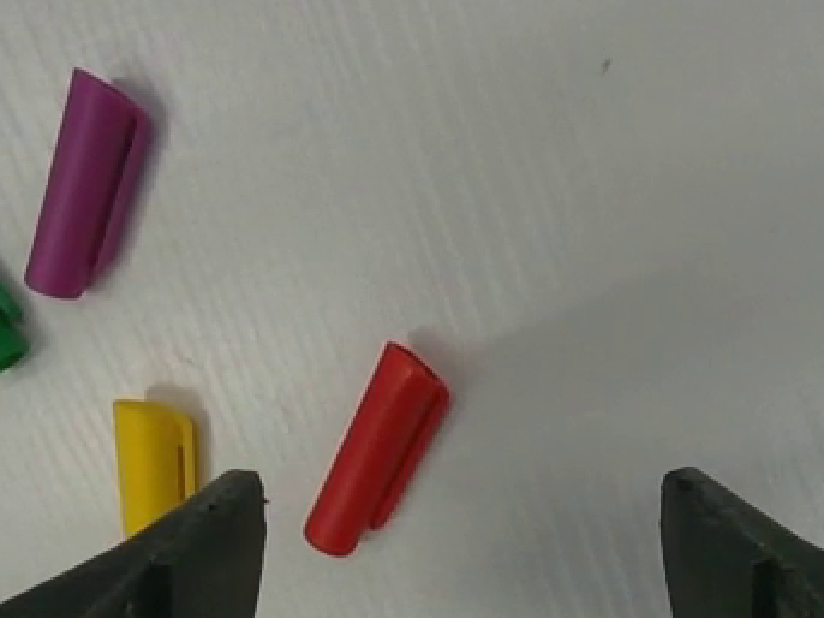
<question>With image rows numbered from the top starting at zero, is the row number of the red cap at (x=407, y=402) smaller than that of the purple cap at (x=106, y=131)?</question>
<answer>No.</answer>
<question>Measuring each object's horizontal distance from the right edge of the image, which is farther, the red cap at (x=407, y=402) or the purple cap at (x=106, y=131)?</question>
<answer>The purple cap.</answer>
<question>Between the red cap at (x=407, y=402) and the yellow cap at (x=154, y=436), which would max() with key set to pixel x return, the red cap at (x=407, y=402) or the yellow cap at (x=154, y=436)?</question>
<answer>The red cap.</answer>
<question>Sweeping left in the camera image, does the gripper travel toward or away from the purple cap at (x=106, y=131)?</question>
<answer>Toward.</answer>
<question>Which border of the image, right or left, is farther from the yellow cap at (x=154, y=436)?</question>
<answer>Right.</answer>
<question>To drag a selection box from the center of the purple cap at (x=106, y=131) to the center of the yellow cap at (x=154, y=436) in top-origin pixel coordinates, would the y displacement be negative or positive?</question>
<answer>Positive.</answer>
